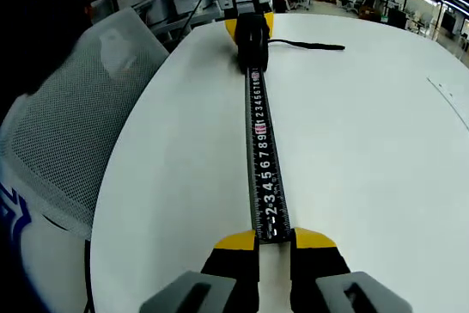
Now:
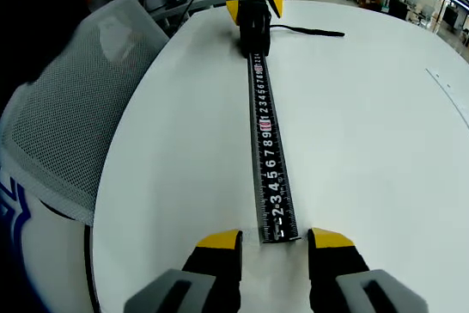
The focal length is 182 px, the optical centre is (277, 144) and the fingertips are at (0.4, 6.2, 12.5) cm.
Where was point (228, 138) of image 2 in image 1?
[225, 152]
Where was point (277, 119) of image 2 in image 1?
[271, 122]
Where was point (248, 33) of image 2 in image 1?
[246, 48]
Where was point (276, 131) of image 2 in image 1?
[270, 133]
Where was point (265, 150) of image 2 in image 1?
[260, 151]
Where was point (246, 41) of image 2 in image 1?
[243, 56]
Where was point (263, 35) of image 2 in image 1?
[261, 50]
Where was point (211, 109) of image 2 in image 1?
[208, 125]
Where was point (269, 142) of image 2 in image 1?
[264, 144]
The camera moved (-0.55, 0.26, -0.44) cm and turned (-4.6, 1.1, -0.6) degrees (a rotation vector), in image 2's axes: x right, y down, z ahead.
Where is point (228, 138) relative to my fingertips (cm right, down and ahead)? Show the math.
Match in image 1: (225, 152)
Lens distortion: small
Without the rotation = (225, 152) rotated by (4.6, -1.1, 0.6) degrees = (221, 137)
Disparity in x = 221 - 228 = -7 px, too small to triangulate
Estimated depth ~ 17.1 cm
Right of the camera = (x - centre x) * depth / focal length = (228 - 277) * 17.1 / 182 = -4.6 cm
Down from the camera = (y - centre y) * depth / focal length = (138 - 144) * 17.1 / 182 = -0.6 cm
From the fingertips = (right, down, depth) - fingertips = (-4.6, -0.6, 17.1) - (0.4, 6.2, 12.5) = (-5.0, -6.8, 4.6) cm
Would the fingertips close on that exact spot? no
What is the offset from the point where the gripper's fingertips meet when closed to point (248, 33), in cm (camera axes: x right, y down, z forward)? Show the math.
Match in image 1: (246, 48)
Lens distortion: too large to triangulate
Estimated depth ~ 21.9 cm
Right of the camera ~ -4.0 cm
Down from the camera ~ -15.5 cm
From the fingertips = (right, down, depth) - fingertips = (-4.0, -15.5, 21.9) - (0.4, 6.2, 12.5) = (-4.4, -21.7, 9.4) cm
Would the fingertips close on that exact spot? no
